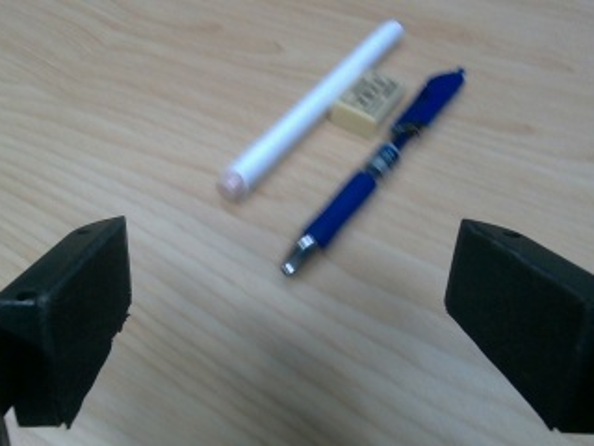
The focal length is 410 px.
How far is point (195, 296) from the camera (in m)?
0.147
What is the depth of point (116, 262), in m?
0.087
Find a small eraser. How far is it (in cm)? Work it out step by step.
Pixel: (362, 106)
Edge pixels: (348, 90), (384, 115)
Size in pixels = √((384 - 348)² + (115 - 90)²) = 44 px
Real size ≈ 2.1 cm
Depth = focal length × real size / size in pixels = 410 × 2.1 / 44 = 19.6 cm
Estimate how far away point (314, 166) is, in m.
0.180
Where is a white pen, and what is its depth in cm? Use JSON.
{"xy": [244, 173], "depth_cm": 16.5}
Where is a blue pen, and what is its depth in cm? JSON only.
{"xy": [444, 84], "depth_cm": 19.6}
